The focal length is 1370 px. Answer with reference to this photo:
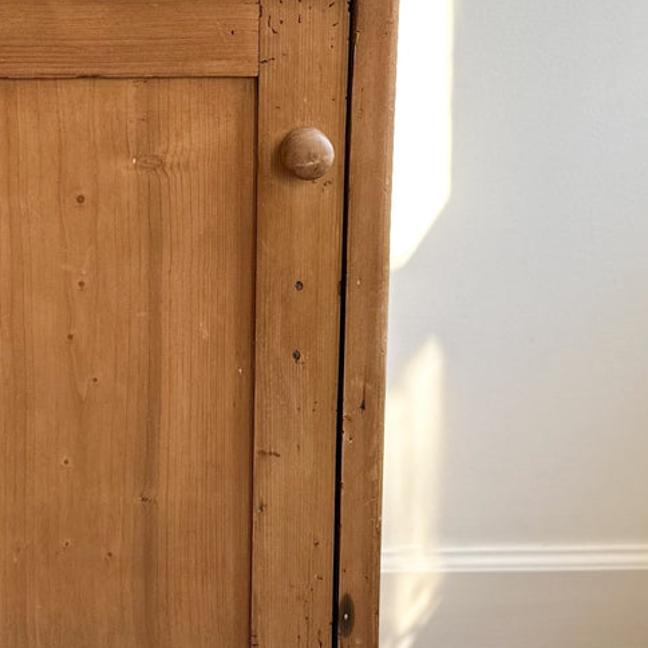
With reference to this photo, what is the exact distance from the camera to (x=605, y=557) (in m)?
1.87

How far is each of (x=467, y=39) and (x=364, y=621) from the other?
0.77 meters

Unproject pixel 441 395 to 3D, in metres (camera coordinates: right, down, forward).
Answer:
(0.15, 0.09, 1.81)

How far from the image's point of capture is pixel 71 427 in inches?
48.7

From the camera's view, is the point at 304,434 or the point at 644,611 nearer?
the point at 304,434

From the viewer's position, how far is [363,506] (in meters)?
1.28

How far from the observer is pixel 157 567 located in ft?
4.19

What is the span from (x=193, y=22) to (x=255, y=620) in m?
0.55

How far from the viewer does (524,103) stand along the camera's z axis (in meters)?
1.74

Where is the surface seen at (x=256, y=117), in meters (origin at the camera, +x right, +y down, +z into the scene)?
(-0.06, -0.18, 1.19)

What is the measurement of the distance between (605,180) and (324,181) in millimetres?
677

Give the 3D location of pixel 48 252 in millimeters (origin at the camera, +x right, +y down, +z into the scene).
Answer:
(-245, -64, 1201)

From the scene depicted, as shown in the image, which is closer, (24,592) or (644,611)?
(24,592)

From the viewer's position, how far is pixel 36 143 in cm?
118

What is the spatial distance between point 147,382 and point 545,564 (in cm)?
82

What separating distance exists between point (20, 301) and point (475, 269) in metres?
0.74

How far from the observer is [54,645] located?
128 cm

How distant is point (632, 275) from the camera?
181cm

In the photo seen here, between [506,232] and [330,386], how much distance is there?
60 centimetres

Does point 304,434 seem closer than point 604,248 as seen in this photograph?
Yes

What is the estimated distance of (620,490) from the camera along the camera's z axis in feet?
6.14
